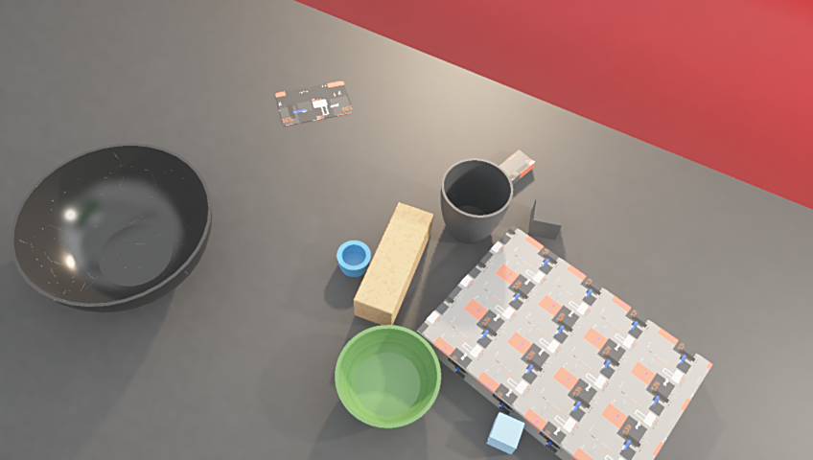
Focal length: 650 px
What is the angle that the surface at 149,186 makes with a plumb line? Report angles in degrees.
39°.

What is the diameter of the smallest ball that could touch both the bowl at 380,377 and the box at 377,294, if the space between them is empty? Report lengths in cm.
1 cm.

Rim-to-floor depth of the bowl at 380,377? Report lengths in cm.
3 cm.

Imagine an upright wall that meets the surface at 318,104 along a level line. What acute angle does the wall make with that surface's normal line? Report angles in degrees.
0°.

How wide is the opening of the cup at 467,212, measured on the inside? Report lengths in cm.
7 cm.

